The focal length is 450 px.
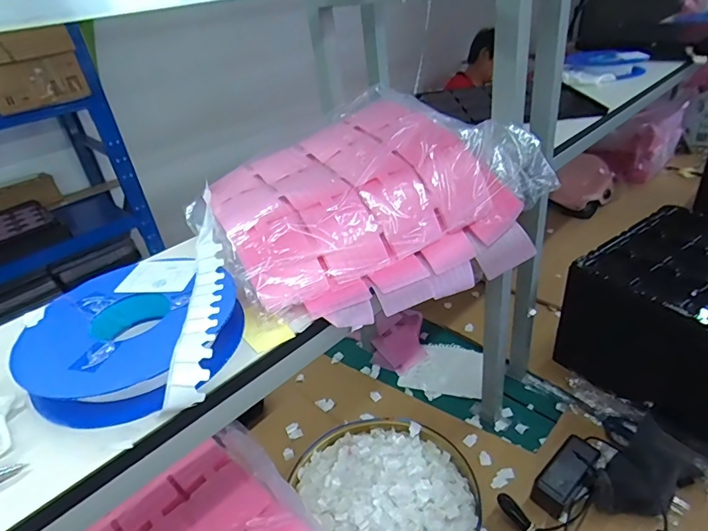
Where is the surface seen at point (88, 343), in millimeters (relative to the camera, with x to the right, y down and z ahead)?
(-246, 73, 420)

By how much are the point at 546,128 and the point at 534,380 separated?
20.47 inches

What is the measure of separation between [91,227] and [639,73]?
95.38 inches

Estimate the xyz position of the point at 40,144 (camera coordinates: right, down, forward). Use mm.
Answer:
(-1467, -568, 2114)

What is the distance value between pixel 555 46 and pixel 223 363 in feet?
1.960

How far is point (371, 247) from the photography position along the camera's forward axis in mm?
514

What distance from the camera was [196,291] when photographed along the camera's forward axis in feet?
1.543

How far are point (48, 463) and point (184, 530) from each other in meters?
0.280

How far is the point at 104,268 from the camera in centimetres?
215.8

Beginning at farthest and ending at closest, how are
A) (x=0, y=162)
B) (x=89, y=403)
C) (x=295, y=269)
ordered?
1. (x=0, y=162)
2. (x=295, y=269)
3. (x=89, y=403)

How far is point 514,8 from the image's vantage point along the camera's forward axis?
1.661ft

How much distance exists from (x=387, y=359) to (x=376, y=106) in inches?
23.16

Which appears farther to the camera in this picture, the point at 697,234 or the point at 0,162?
the point at 0,162

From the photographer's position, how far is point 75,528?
0.619m

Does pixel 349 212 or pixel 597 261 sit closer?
pixel 349 212

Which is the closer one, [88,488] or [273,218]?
[88,488]

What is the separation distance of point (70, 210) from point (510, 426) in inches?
90.02

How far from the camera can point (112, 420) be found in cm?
39.3

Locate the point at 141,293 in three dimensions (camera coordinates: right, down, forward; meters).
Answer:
(-0.227, 0.030, 0.484)

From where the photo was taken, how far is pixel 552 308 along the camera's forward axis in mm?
1126

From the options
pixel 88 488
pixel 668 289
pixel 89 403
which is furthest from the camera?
pixel 668 289

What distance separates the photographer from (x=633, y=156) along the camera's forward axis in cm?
169.1

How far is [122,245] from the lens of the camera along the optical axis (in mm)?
2213
